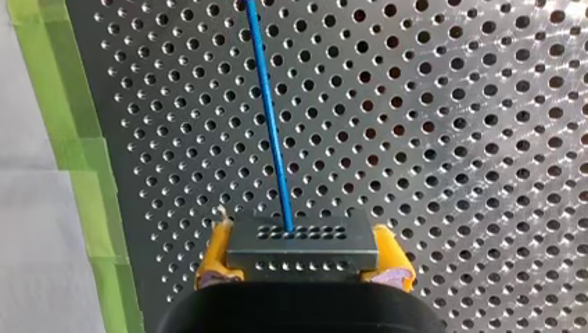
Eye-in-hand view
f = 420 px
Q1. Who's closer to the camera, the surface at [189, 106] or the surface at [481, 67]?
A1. In this photo, of the surface at [189, 106] and the surface at [481, 67], the one closer to the camera is the surface at [481, 67].

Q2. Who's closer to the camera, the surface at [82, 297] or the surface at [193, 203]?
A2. In this photo, of the surface at [82, 297] and the surface at [193, 203], the one closer to the camera is the surface at [193, 203].

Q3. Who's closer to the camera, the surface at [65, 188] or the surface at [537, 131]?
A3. In this photo, of the surface at [65, 188] and the surface at [537, 131], the one closer to the camera is the surface at [537, 131].

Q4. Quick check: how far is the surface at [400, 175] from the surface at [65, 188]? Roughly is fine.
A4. Straight-line distance, the surface at [400, 175] to the surface at [65, 188]: 28cm.

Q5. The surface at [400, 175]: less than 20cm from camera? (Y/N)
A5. N

